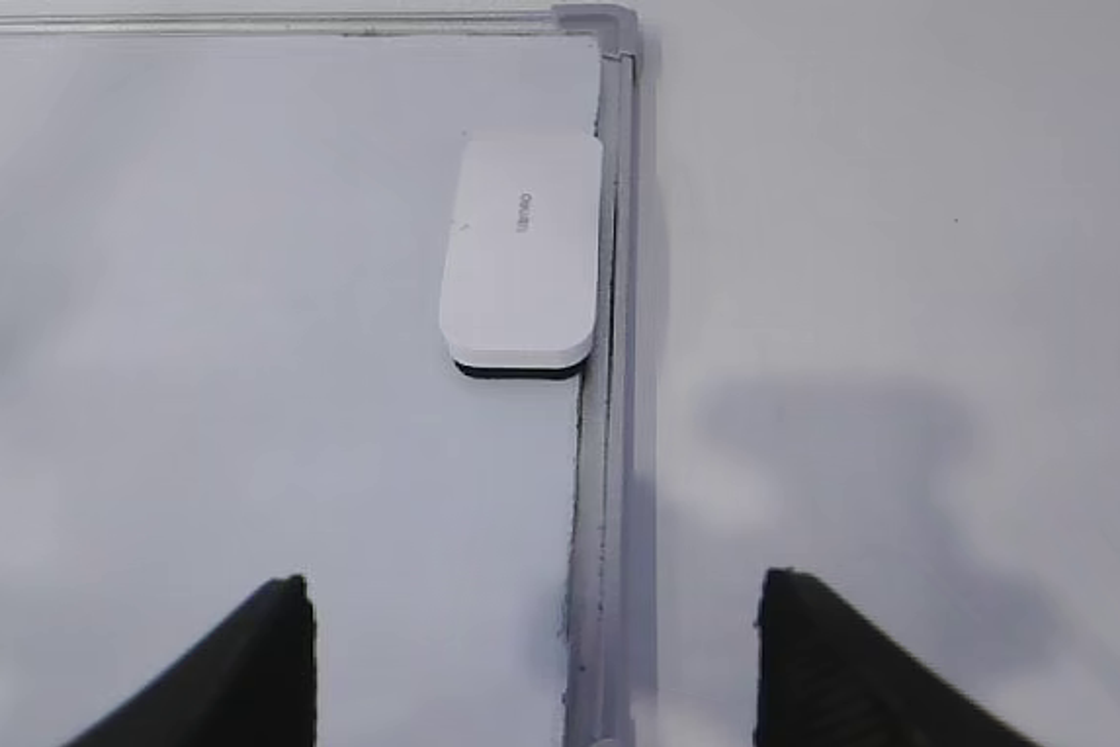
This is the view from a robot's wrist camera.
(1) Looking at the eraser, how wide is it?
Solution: Best guess: 62 millimetres.
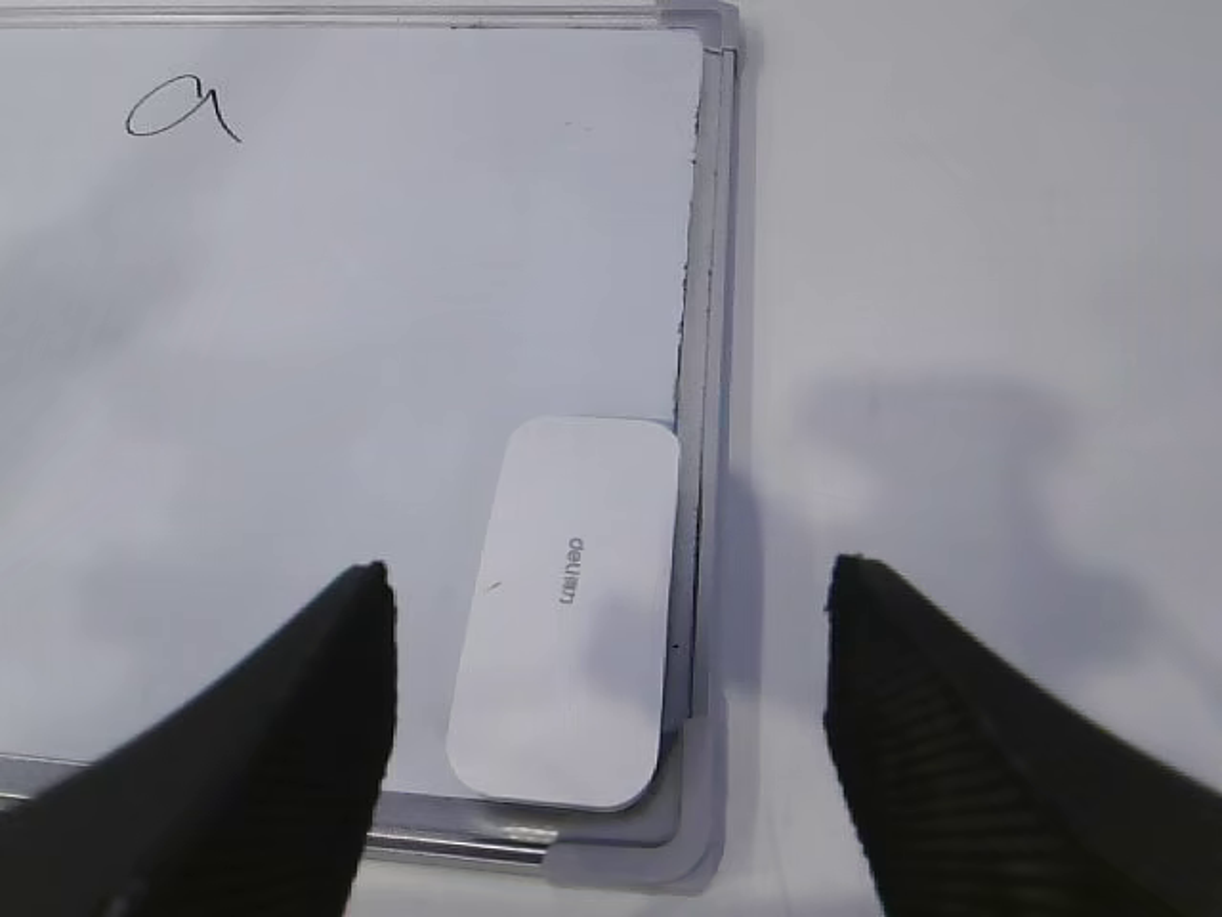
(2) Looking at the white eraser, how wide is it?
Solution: Best guess: 62 millimetres.
